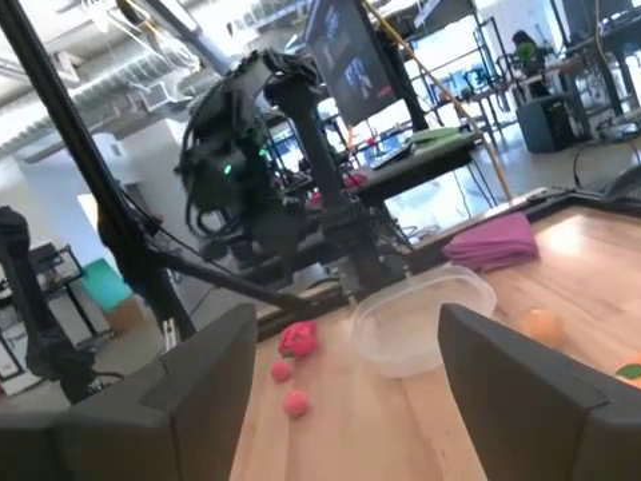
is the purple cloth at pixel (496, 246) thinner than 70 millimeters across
no

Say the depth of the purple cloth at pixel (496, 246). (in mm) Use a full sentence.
The purple cloth at pixel (496, 246) has a depth from the camera of 647 millimeters.

